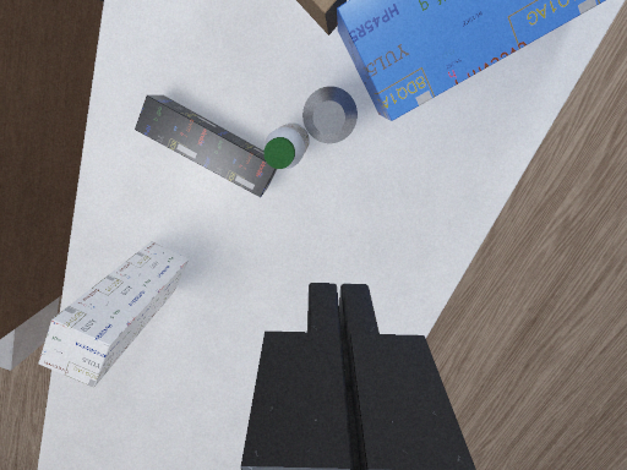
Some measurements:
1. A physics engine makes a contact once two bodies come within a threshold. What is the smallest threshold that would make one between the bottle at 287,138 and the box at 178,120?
0.8 centimetres.
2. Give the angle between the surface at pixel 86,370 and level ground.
0°.
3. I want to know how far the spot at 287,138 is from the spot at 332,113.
5.4 centimetres.
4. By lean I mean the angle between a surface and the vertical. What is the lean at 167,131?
90°.
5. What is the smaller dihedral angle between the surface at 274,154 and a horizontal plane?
0°.
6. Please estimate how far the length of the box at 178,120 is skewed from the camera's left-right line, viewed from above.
29°.
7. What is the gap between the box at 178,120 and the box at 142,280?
14.9 centimetres.
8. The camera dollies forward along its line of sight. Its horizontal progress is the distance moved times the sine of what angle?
21°.
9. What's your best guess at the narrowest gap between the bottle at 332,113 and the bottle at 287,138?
1.0 centimetres.
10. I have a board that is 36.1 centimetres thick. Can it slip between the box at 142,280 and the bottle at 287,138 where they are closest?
No.
